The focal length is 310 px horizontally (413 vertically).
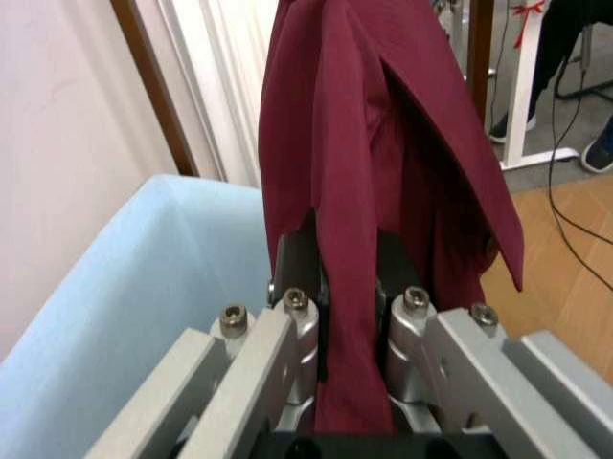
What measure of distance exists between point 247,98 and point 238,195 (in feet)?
1.65

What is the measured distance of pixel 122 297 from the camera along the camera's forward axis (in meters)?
0.53

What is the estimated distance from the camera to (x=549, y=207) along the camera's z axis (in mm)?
1358

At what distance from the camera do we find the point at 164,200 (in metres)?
0.67

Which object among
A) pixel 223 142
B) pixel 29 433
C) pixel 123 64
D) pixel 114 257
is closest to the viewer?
pixel 29 433

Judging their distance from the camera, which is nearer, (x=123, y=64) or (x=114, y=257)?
(x=114, y=257)

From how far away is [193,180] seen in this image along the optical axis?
2.323 ft

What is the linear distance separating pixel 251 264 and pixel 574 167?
63.68 inches

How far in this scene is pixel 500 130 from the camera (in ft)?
5.62

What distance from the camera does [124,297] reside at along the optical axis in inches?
20.93

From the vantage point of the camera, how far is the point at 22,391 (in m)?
0.40

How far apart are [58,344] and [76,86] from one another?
0.43m

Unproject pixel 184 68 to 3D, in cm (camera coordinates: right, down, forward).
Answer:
(-39.3, -40.3, 102.1)

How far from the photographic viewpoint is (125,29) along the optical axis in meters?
0.66

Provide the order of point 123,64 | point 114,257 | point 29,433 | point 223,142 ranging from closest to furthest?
1. point 29,433
2. point 114,257
3. point 123,64
4. point 223,142

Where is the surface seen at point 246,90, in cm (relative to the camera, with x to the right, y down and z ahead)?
(-19.8, -36.6, 107.6)

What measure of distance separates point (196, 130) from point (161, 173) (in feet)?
0.83

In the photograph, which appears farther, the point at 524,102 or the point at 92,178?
the point at 524,102

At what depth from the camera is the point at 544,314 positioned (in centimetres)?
107.9

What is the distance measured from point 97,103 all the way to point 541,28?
1706mm

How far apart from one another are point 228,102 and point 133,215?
60.1 centimetres

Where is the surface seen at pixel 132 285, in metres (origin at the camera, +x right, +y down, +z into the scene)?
(-0.304, 0.072, 0.551)

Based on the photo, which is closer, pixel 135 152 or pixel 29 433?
pixel 29 433
